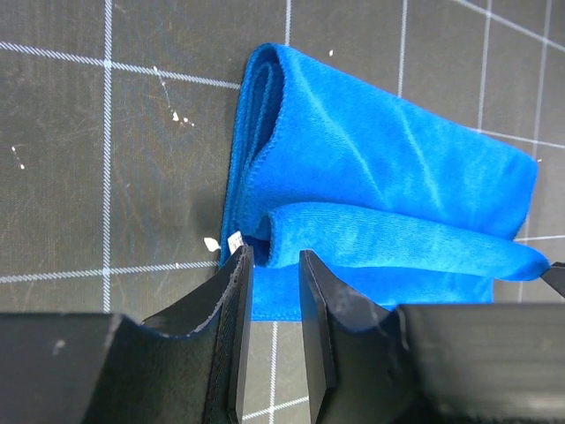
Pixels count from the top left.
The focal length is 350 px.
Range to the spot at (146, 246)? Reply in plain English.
Maybe 0.194 metres.
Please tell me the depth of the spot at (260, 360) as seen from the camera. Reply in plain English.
I'd estimate 0.236 metres.
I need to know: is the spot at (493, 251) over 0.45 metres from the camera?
no
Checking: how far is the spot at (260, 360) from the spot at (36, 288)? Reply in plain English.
Roughly 0.141 metres.
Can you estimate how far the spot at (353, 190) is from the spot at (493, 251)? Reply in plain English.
They're about 0.148 metres apart.
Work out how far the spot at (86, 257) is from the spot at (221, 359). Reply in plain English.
Close to 0.142 metres.
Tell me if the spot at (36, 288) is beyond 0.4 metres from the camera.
no
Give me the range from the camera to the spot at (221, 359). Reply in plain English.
It's about 0.071 metres away.
